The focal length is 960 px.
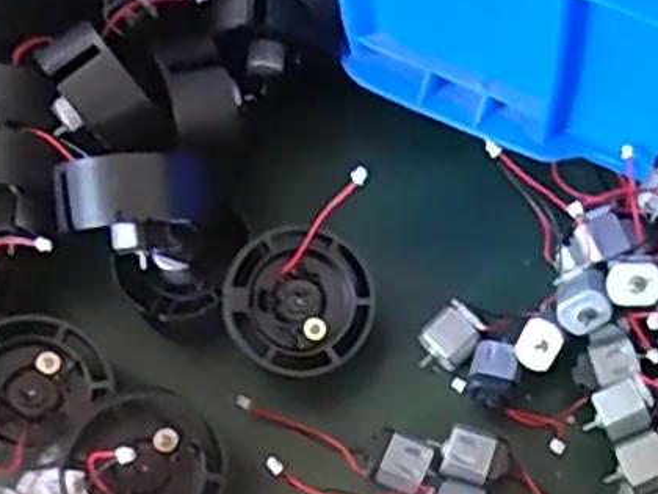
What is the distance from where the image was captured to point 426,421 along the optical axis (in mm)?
369

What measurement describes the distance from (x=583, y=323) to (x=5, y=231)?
21.6 centimetres

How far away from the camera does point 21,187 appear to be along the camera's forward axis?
0.378m

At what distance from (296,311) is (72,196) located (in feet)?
0.279

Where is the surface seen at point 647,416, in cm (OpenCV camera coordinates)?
(10.8, 5.7, 31.0)

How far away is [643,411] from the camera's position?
0.310m

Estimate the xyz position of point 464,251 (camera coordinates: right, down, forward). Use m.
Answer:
(0.056, 0.002, 0.388)

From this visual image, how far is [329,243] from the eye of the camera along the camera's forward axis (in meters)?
0.350

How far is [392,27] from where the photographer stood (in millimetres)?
382

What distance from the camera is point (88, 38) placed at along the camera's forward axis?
35.8cm

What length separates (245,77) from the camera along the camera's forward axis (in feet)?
1.275

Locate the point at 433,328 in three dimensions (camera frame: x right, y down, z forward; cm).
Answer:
(3.9, 3.1, 35.5)

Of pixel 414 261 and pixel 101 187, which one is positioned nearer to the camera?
pixel 101 187

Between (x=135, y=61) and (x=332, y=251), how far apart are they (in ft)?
0.334

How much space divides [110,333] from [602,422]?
19.8 cm

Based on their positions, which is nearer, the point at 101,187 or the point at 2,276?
the point at 101,187

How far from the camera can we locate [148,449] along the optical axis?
33.2 cm

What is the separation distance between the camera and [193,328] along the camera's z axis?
0.368 m

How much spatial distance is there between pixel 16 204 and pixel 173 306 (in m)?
0.068

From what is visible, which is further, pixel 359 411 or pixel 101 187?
pixel 359 411

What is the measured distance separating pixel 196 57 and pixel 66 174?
6.9 centimetres
